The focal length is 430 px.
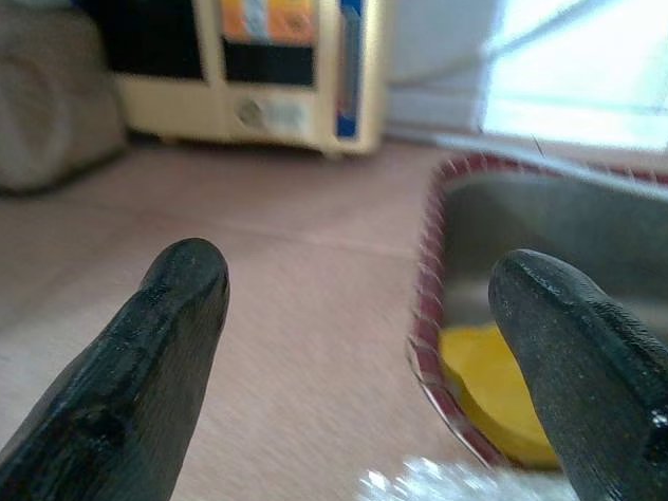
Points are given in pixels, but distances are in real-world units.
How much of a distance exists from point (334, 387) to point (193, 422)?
0.105 m

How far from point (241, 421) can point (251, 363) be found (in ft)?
0.094

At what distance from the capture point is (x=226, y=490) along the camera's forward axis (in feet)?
0.466

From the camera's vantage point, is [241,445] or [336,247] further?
[336,247]

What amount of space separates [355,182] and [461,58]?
20.0cm

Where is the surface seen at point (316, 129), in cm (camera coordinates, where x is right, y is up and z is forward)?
(-1.3, 9.3, 32.8)

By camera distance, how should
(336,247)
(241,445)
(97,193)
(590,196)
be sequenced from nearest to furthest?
(241,445), (336,247), (97,193), (590,196)

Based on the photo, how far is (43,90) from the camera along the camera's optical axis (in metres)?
0.275

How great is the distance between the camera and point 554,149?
0.426 m

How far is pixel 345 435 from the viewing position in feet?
0.524

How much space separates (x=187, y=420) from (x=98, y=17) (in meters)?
0.345

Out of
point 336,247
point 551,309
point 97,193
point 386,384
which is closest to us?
point 551,309

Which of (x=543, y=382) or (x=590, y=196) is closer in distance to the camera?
(x=543, y=382)

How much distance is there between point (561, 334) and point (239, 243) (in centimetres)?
21.4

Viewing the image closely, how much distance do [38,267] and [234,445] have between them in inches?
6.35

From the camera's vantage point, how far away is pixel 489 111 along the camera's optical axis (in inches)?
17.70

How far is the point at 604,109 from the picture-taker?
0.426m

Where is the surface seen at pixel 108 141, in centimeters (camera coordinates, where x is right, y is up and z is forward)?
(-17.5, 8.5, 33.3)

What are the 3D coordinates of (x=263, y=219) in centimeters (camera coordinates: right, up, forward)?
(-4.7, 2.1, 28.8)

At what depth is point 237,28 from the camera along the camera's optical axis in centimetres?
30.0

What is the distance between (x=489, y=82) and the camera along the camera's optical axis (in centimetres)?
43.6

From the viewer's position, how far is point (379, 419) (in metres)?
0.166

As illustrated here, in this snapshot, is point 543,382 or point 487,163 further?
point 487,163
